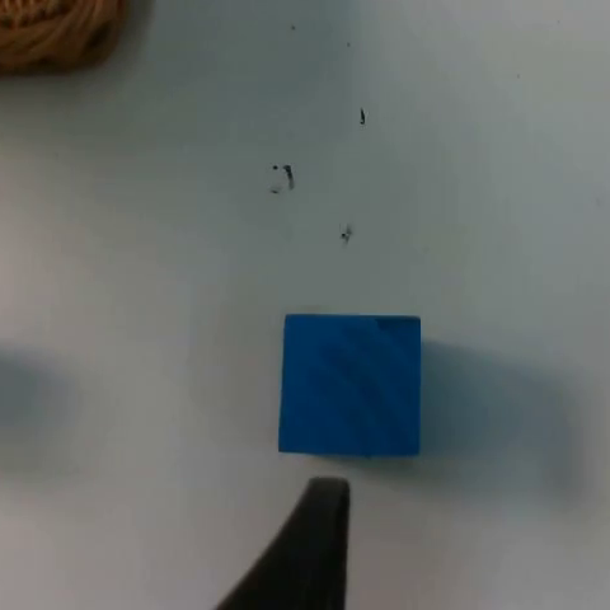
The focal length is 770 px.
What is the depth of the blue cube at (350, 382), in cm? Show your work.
True size: about 4.9 cm
Opposite edges: (349, 454), (351, 315)
Size in pixels = sqrt((351 - 349)^2 + (454 - 315)^2) = 139 px
Depth = focal length * true size / size in pixels = 770 * 4.9 / 139 = 27.1 cm
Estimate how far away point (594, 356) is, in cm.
32.0
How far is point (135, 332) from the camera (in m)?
0.33
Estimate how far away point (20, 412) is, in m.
0.32
